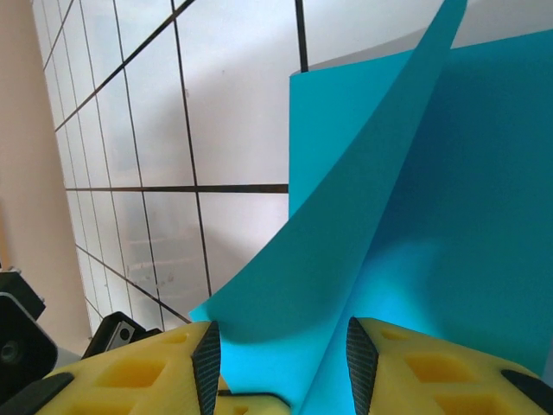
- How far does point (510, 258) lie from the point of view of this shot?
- approx. 8.4 cm
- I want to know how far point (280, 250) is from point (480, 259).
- approx. 5.3 cm
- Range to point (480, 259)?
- approx. 9.0 cm
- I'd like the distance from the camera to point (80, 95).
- approx. 39.8 cm
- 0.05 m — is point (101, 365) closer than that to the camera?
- no
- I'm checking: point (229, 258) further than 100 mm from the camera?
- yes
